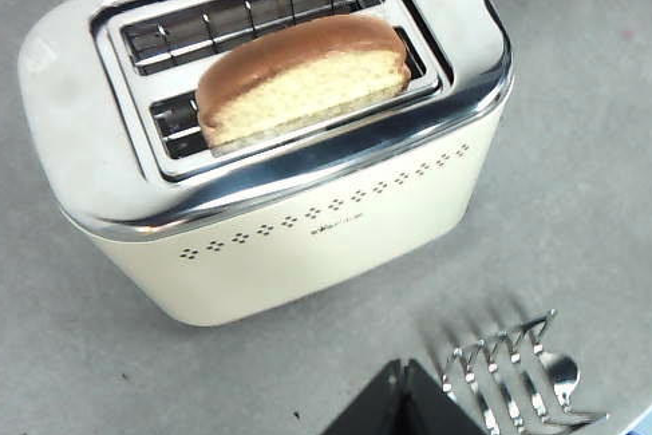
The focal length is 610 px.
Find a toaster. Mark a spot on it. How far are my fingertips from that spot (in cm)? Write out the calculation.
Where the fingertips would meet: pixel (407, 402), depth ≈ 12.3 cm
Toaster: pixel (233, 234), depth ≈ 31.3 cm
Ahead = object depth - fingertip depth = 31.3 - 12.3 = 19.0 cm
Right of the fingertips ≈ -8.8 cm
Down from the fingertips ≈ -4.1 cm
Distance = √(ahead² + right² + down²) = √(19.0² + (-8.8)² + (-4.1)²) = 21.3 cm
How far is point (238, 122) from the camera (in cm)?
28.1
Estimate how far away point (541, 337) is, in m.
0.46
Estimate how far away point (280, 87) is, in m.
0.27
